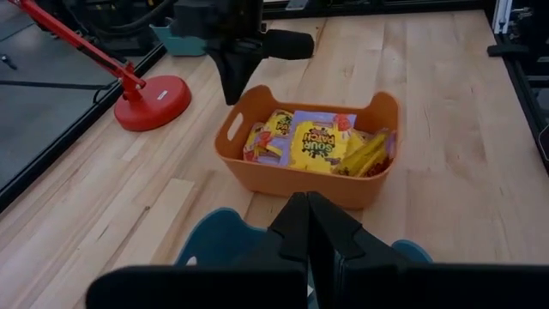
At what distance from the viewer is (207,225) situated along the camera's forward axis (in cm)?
26.0

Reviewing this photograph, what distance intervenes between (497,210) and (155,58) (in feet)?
2.422

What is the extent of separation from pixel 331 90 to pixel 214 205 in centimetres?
28.3

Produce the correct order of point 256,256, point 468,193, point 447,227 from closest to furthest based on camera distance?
1. point 256,256
2. point 447,227
3. point 468,193

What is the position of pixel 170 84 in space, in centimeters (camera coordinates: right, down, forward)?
(-21.0, -14.3, 54.7)

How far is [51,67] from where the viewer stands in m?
2.937

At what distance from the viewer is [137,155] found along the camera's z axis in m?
0.464

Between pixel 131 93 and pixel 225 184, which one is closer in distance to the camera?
pixel 225 184

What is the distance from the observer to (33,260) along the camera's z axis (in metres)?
0.359

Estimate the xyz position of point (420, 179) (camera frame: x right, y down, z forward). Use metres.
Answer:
(0.179, 0.028, 0.342)

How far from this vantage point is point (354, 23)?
64.5 centimetres

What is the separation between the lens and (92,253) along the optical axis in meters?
0.351

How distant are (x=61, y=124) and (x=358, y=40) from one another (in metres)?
2.447

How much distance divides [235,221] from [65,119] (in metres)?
2.556

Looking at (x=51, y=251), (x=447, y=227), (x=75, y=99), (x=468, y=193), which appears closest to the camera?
(x=447, y=227)

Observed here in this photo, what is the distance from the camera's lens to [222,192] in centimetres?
38.1

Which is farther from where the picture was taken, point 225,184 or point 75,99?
point 75,99

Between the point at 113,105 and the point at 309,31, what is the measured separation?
47.1 cm

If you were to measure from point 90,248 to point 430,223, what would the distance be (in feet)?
1.364

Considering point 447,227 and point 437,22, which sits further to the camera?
point 437,22

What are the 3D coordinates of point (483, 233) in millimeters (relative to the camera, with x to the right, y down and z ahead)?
(216, 80, 287)

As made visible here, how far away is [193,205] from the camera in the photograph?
0.375 m

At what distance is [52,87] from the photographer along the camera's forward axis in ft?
8.549
